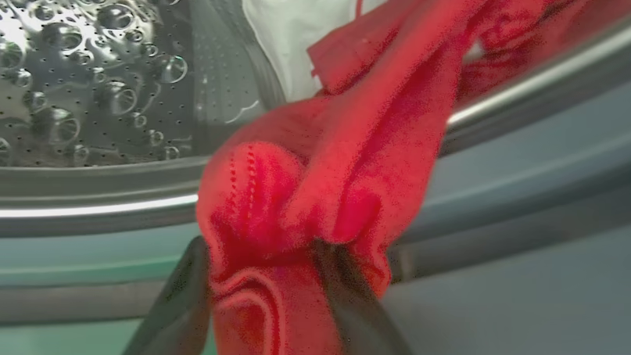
If I'm looking through this camera, how far away is the surface at (11, 259)?
[a] 2.4 cm
[b] 10.1 cm
[c] 4.9 cm
b
Answer this for the image: the surface at (144, 151) closer to the camera than the surface at (177, 195)?
[a] No
[b] Yes
a
depth from camera for the surface at (152, 231)
[a] 3.0 cm
[b] 11.5 cm
[c] 5.8 cm
b
Please report the distance between the lens and the surface at (275, 55).
[a] 23.9 cm
[b] 42.1 cm
a
Tell me the distance from the viewpoint to the surface at (0, 100).
[a] 14.4 cm
[b] 20.7 cm
b
